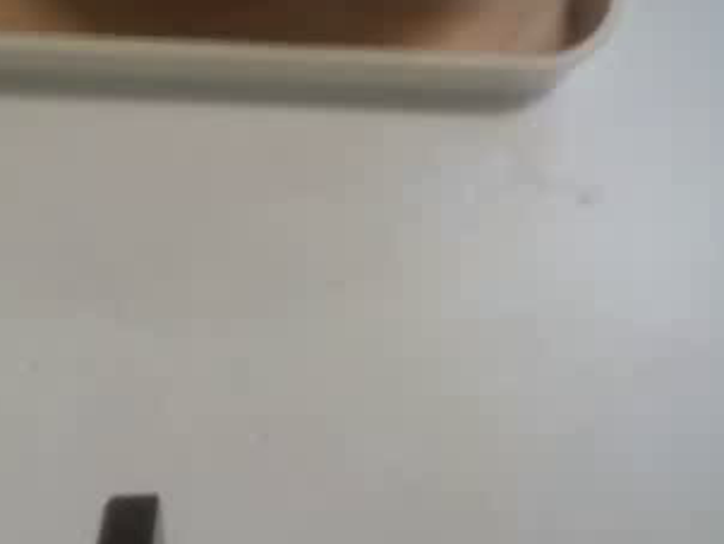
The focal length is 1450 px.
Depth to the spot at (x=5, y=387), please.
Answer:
It's about 34.6 centimetres away.
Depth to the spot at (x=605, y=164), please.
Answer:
It's about 37.9 centimetres away.
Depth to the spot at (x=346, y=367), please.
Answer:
It's about 36.0 centimetres away.
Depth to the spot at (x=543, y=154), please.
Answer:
It's about 37.7 centimetres away.
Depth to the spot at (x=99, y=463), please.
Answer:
It's about 34.7 centimetres away.
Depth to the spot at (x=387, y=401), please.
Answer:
It's about 36.0 centimetres away.
